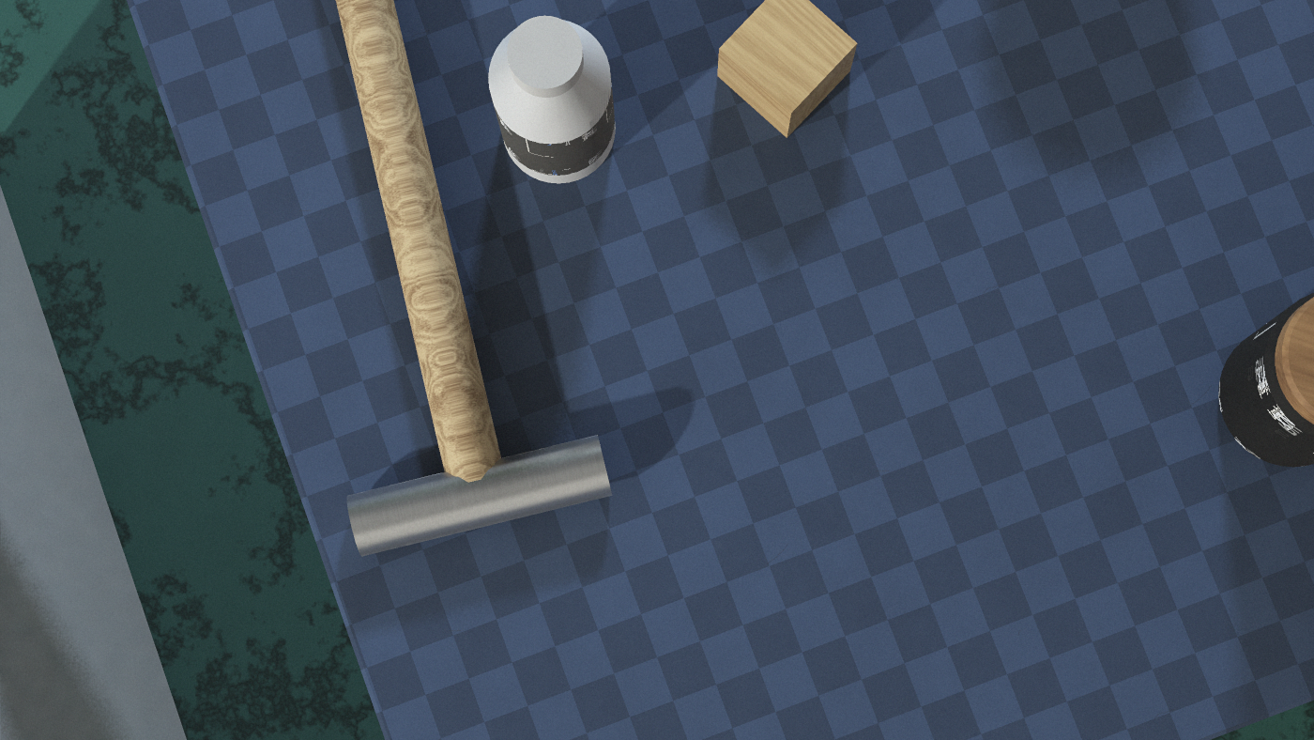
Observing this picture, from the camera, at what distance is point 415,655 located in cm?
102.6

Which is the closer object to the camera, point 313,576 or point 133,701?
point 133,701

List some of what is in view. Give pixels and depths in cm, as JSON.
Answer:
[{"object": "bottle", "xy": [553, 99], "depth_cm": 96.0}]

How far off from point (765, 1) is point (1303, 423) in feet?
0.94

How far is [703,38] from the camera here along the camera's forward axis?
1.07 metres

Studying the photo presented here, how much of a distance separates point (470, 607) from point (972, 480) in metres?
0.22

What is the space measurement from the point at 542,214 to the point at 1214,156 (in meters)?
0.30

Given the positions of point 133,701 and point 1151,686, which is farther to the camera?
point 133,701

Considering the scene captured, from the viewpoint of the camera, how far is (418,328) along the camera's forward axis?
1.03m

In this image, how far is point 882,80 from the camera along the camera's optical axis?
41.90 inches

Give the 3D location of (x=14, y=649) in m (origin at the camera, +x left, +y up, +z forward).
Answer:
(0.362, -0.157, 1.345)

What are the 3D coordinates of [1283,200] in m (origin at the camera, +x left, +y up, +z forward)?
(-0.276, 0.075, 1.054)

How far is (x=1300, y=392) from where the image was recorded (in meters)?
0.93

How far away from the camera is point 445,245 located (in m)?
1.03

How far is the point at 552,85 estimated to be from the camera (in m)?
0.94

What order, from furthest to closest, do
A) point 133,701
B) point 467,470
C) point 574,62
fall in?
point 133,701 > point 467,470 > point 574,62

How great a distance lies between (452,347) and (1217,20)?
1.217 ft

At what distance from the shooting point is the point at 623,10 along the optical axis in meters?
1.07
